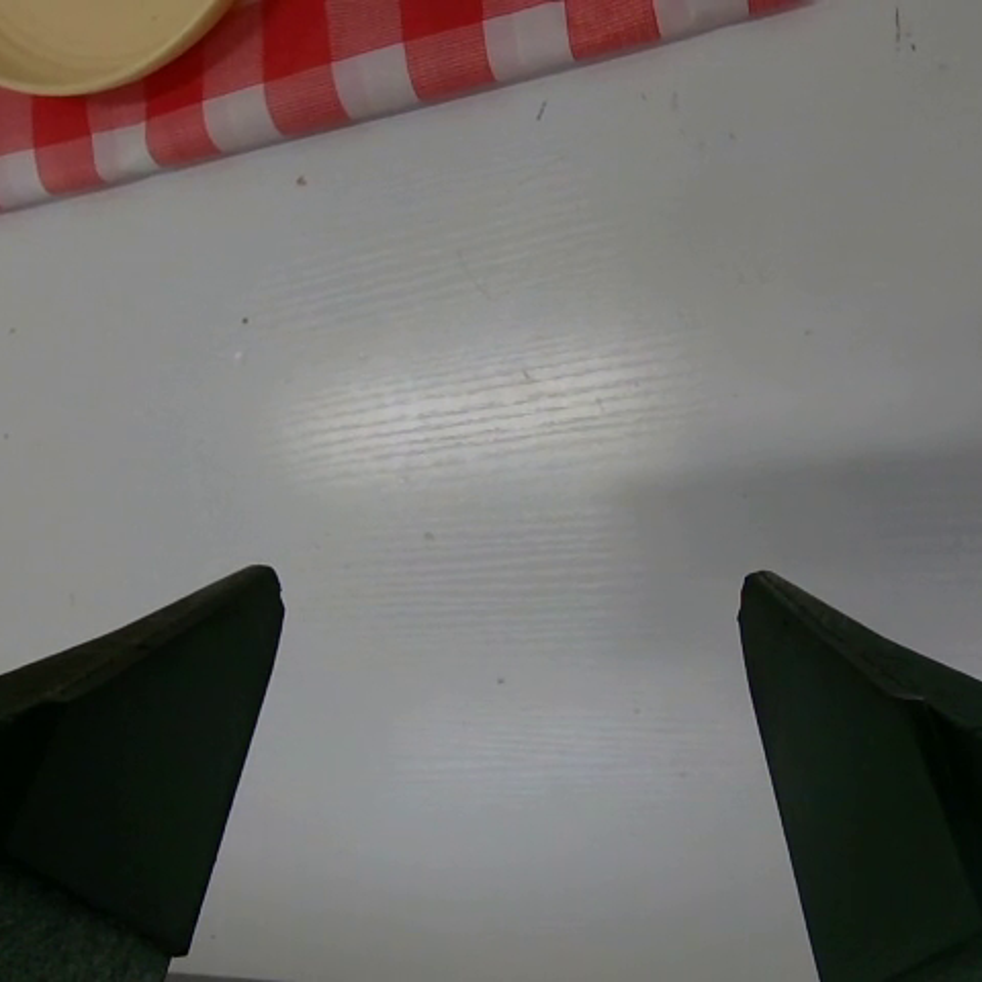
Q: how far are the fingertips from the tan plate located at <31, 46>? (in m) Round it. 0.32 meters.
